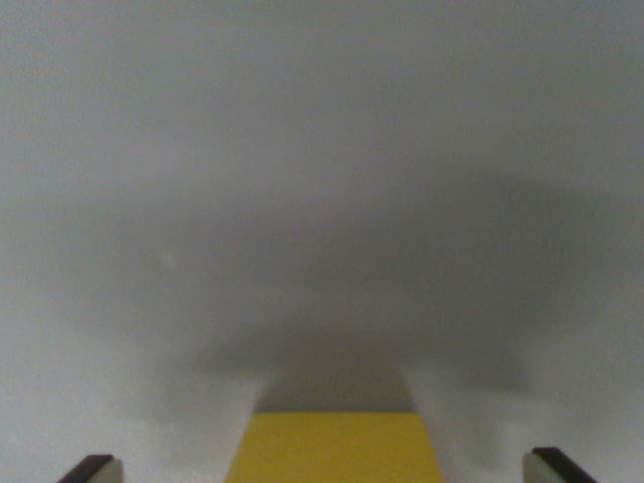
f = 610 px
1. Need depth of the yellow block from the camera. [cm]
14 centimetres
